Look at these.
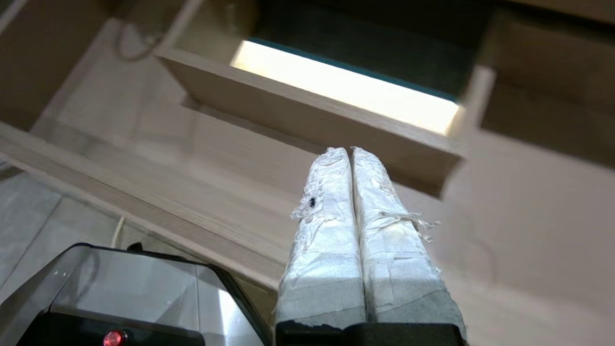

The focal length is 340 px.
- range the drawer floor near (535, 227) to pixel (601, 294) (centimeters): 11.5
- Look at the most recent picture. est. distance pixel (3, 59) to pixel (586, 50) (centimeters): 84.0
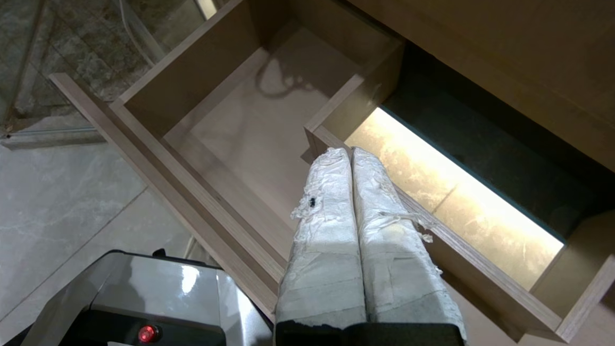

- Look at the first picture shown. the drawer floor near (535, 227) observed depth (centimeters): 47.6
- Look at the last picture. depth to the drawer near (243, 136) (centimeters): 64.5
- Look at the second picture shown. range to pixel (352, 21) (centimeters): 57.1
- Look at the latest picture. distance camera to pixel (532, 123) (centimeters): 60.1
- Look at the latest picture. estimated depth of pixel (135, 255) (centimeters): 60.5
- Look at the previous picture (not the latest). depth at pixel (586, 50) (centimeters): 44.5
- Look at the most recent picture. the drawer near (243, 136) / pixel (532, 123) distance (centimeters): 52.5
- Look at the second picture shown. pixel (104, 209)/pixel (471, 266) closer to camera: pixel (471, 266)
